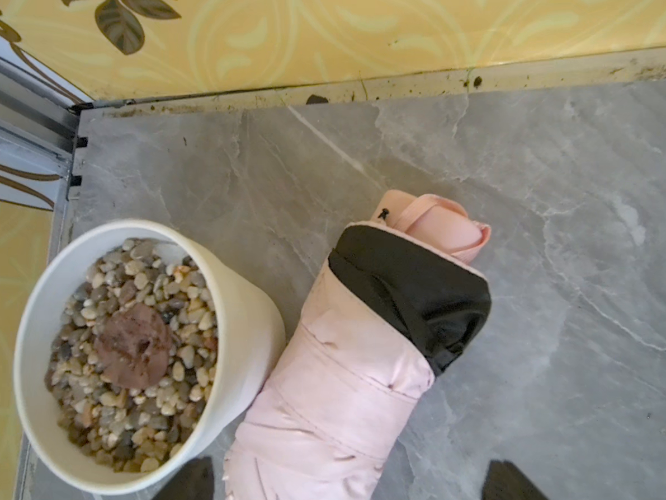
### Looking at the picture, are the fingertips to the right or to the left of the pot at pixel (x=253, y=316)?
right

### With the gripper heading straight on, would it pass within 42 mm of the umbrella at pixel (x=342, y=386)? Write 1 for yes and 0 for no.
1

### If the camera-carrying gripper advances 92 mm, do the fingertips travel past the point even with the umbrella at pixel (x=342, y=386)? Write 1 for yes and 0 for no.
1

